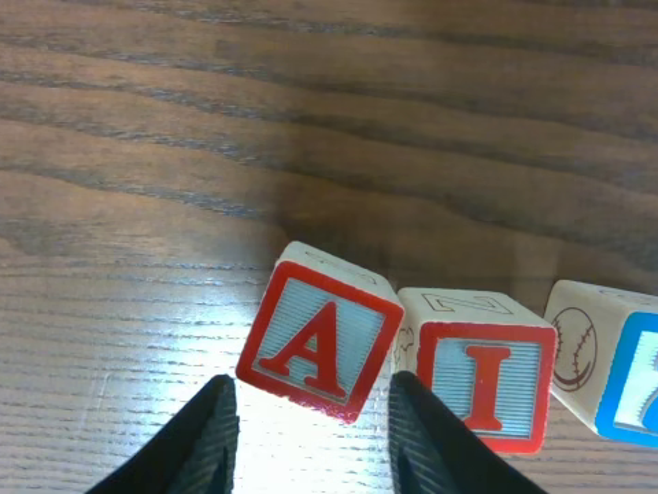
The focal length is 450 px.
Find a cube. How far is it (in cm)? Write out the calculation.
Location: (325, 328)
Edge pixels: (260, 307), (386, 357)
Size in the image = sqrt((386 - 260)^2 + (357 - 307)^2) = 136 px
Physical size ≈ 2.9 cm
Distance from the camera = focal length * physical size / size in the image = 450 * 2.9 / 136 = 9.6 cm
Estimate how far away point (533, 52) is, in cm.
11.6
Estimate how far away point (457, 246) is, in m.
0.123
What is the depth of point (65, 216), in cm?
12.7
